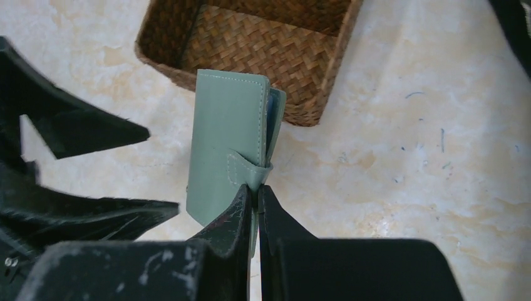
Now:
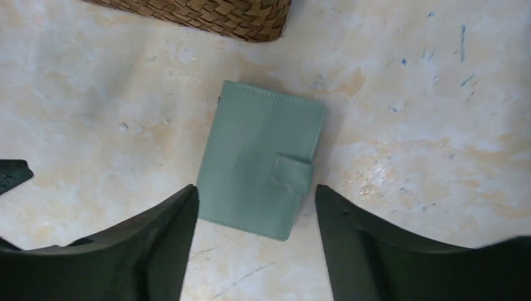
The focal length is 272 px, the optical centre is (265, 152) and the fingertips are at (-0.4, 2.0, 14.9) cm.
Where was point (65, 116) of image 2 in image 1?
[151, 164]
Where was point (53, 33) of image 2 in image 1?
[154, 105]
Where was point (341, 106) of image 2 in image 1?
[358, 175]
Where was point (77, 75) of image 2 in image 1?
[165, 135]
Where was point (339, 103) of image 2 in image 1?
[357, 173]
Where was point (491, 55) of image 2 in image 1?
[462, 150]
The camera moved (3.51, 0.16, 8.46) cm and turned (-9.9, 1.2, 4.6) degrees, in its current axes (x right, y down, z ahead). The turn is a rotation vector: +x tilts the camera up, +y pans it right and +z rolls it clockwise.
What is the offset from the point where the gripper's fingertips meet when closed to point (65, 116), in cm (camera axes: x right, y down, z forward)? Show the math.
Match in image 1: (151, 164)
Lens distortion: small
Without the rotation = (151, 164) rotated by (9.9, -1.2, -4.6) degrees = (143, 126)
Shift in x = 143 - 65 = 78 px
Pixels from centre = 143 - 265 = -122 px
Depth = (focal length × move right - pixels from centre × move ahead) / shift = (272 × 3.51 - (-122) × 8.46) / 78 = (954.72 - (-1032.12)) / 78 = 1986.84 / 78 = 25.5 cm
Right of the camera ≈ -19.1 cm
Down from the camera ≈ -3.4 cm
From the fingertips = (right, down, depth) - fingertips = (-19.1, -3.4, 25.5) - (-0.4, 2.0, 14.9) = (-18.7, -5.4, 10.6) cm
Between the fingers? no
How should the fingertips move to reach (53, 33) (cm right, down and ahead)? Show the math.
Match in image 1: (154, 105)
Lens distortion: small
Without the rotation = (154, 105) rotated by (9.9, -1.2, -4.6) degrees = (137, 64)
Shift in x = 137 - 53 = 84 px
Pixels from centre = 137 - 265 = -128 px
Depth = (focal length × move right - pixels from centre × move ahead) / shift = (272 × 3.51 - (-128) × 8.46) / 84 = (954.72 - (-1082.88)) / 84 = 2037.6 / 84 = 24.3 cm
Right of the camera ≈ -19.3 cm
Down from the camera ≈ -10.8 cm
From the fingertips = (right, down, depth) - fingertips = (-19.3, -10.8, 24.3) - (-0.4, 2.0, 14.9) = (-18.9, -12.8, 9.4) cm
Between the fingers? no
